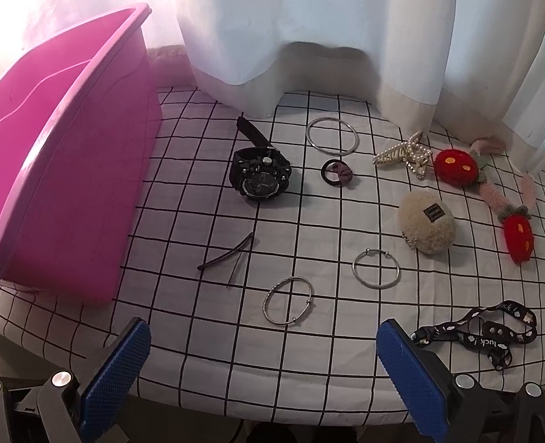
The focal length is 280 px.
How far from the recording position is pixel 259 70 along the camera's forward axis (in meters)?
0.338

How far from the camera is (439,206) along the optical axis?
0.278 meters

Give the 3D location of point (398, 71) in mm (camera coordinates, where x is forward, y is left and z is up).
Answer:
(304, -163, 197)

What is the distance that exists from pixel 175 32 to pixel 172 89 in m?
0.113

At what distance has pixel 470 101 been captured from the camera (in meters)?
0.323

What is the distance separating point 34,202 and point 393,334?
0.214 meters

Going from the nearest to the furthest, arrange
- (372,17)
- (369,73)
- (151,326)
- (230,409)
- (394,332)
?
(394,332) < (230,409) < (151,326) < (372,17) < (369,73)

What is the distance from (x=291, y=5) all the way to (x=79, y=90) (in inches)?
11.35

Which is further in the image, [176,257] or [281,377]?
[176,257]

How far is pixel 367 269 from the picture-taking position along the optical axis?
290 millimetres

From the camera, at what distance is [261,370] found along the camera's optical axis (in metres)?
0.243

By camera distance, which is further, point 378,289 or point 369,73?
point 369,73

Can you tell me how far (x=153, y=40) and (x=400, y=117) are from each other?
39.5 cm

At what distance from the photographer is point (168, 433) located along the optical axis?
28.17 inches

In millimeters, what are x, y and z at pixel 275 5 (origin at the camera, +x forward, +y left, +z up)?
(279, -5, 271)

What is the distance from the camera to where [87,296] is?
224mm

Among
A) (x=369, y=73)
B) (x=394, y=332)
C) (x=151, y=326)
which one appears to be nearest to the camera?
(x=394, y=332)

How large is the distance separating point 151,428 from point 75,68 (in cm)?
103.9

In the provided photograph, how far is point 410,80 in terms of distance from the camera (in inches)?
11.84

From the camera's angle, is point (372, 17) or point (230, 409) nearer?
point (230, 409)

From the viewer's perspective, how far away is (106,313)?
264 millimetres

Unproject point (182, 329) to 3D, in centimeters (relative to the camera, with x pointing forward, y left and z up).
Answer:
(26.1, 9.1, -10.8)

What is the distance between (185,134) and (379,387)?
39.8cm
